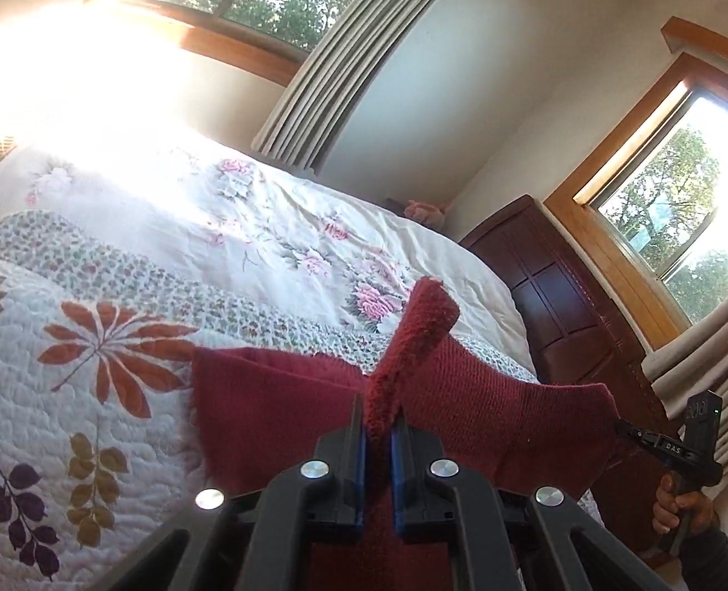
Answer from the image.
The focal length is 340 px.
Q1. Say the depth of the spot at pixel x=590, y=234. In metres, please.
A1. 1.314 metres

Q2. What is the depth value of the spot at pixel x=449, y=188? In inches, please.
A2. 85.7 inches

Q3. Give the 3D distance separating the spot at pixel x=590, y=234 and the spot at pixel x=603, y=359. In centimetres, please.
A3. 62.3 centimetres

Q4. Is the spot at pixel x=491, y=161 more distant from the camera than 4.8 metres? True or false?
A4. False

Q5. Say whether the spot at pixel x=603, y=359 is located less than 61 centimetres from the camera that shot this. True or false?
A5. False

